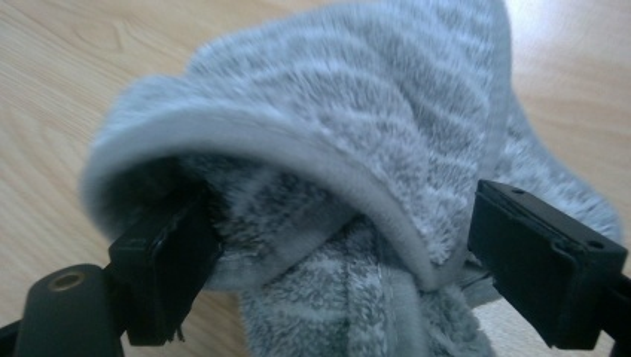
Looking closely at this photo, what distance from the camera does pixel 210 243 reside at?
0.086m

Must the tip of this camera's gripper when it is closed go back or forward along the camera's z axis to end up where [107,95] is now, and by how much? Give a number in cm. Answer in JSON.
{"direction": "forward", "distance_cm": 3.6}

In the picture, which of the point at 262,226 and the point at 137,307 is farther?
the point at 262,226

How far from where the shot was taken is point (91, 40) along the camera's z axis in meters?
0.160

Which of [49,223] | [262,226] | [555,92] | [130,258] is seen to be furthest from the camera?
[555,92]

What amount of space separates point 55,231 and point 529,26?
0.782ft

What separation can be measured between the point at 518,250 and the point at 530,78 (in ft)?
0.387

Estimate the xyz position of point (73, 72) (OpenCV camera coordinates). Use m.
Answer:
(-0.115, -0.051, 0.153)

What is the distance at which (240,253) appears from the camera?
8.7cm

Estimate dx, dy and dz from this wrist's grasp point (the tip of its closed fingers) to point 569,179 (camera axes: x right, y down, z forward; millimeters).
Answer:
(82, -6, 2)

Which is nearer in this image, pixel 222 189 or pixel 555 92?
pixel 222 189

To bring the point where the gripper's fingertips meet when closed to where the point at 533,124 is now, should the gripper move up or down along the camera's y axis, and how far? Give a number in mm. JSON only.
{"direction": "up", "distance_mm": 31}

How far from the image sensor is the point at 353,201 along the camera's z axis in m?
0.076

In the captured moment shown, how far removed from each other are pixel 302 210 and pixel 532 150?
0.097 metres

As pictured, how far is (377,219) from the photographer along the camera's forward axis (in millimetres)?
77

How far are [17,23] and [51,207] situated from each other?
10.8 centimetres

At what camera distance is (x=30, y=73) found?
152 mm

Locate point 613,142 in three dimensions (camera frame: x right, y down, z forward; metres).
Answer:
(0.132, -0.016, 0.142)

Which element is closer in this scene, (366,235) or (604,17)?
(366,235)

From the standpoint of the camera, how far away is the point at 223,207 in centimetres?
8.7

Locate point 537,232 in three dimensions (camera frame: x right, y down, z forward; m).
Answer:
(0.047, 0.012, 0.068)

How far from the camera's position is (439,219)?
0.092m

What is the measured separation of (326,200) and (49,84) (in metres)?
0.153

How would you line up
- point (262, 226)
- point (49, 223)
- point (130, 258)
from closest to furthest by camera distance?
point (130, 258), point (262, 226), point (49, 223)

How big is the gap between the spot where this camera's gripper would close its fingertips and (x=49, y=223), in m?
0.114

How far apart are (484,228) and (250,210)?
6.3 centimetres

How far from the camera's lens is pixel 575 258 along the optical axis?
2.39 inches
